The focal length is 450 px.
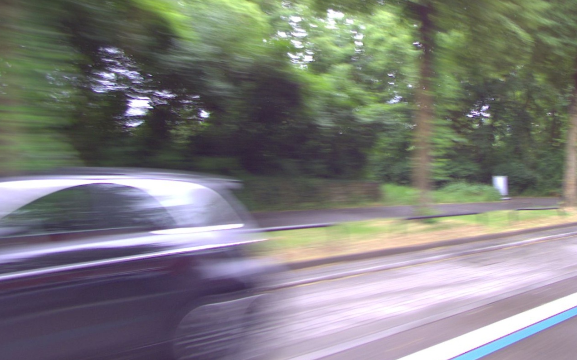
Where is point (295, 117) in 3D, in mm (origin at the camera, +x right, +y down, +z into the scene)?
(227, -1771, 13248)

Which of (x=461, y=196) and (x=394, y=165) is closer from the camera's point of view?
(x=461, y=196)

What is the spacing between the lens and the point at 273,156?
14.7 m

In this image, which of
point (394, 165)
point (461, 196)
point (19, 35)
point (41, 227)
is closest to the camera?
point (41, 227)

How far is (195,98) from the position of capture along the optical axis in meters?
14.1

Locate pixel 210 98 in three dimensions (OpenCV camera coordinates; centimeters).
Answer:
(-233, -238, 1396)

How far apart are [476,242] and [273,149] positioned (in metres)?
7.53

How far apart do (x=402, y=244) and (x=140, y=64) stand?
8752 millimetres

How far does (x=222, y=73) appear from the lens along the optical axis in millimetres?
13827

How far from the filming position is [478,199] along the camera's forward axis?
18814 millimetres

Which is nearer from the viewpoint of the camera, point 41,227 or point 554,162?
point 41,227

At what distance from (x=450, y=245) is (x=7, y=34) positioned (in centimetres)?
765

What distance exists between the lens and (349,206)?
14753 millimetres

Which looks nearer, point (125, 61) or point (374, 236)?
point (374, 236)

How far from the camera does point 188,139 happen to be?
13.4 metres

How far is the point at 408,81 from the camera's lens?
441 inches

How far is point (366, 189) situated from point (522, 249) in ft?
24.8

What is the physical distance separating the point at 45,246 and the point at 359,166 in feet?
45.1

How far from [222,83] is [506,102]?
71.0 feet

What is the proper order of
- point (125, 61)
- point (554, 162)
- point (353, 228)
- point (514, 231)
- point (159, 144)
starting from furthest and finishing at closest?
1. point (554, 162)
2. point (159, 144)
3. point (125, 61)
4. point (514, 231)
5. point (353, 228)

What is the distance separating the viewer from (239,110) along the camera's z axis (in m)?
15.0

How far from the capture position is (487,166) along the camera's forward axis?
2794 cm

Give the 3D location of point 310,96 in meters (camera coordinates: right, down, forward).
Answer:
(0.83, -2.98, 16.52)
